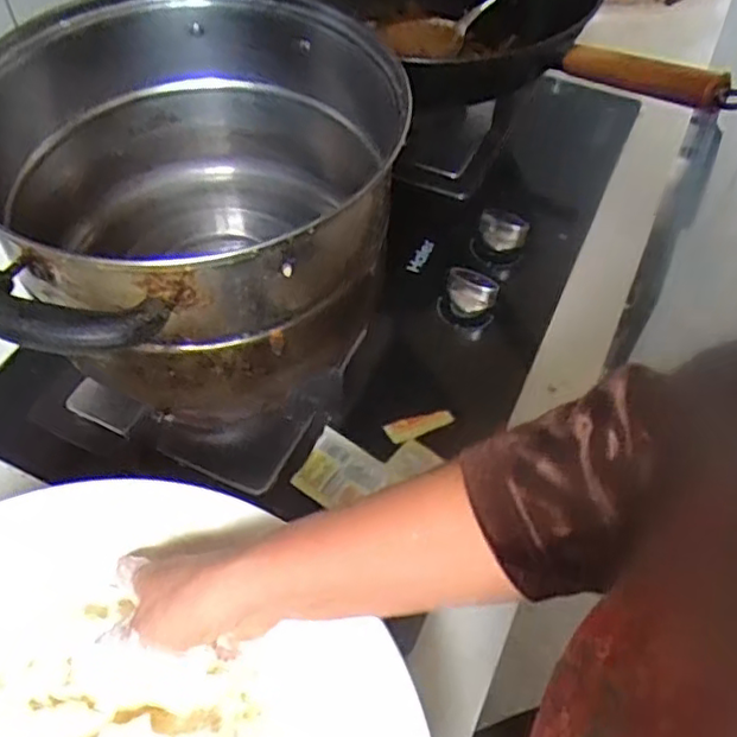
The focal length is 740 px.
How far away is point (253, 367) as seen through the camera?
48.6 cm

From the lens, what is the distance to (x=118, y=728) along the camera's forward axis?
0.44 metres

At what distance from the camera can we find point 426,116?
2.627ft

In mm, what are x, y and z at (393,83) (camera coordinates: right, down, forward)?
(17, -197, 507)

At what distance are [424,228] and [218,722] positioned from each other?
22.11 inches

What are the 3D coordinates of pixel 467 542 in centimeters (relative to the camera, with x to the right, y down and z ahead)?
(4.6, 8.2, 34.8)

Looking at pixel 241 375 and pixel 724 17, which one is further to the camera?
pixel 724 17

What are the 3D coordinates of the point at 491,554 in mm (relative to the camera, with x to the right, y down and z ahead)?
(58, 88, 347)

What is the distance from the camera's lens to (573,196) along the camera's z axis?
1065mm

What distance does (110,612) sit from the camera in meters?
0.49

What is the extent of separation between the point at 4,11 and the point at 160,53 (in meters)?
0.20

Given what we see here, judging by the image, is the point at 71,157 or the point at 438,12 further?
the point at 438,12

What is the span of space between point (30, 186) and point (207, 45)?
19.0 centimetres

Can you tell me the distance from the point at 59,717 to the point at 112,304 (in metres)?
0.26

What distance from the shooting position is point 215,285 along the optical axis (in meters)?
0.41

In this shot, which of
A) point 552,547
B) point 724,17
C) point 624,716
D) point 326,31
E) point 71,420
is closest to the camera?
point 624,716

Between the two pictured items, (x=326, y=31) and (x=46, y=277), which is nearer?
(x=46, y=277)

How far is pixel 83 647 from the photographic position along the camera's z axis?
18.80 inches

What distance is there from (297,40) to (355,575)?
41.4cm

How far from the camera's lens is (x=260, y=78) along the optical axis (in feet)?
1.97

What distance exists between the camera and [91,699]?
0.47 metres

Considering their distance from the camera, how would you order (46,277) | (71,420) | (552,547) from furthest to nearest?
(71,420) → (46,277) → (552,547)

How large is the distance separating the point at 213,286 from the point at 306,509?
0.22 metres
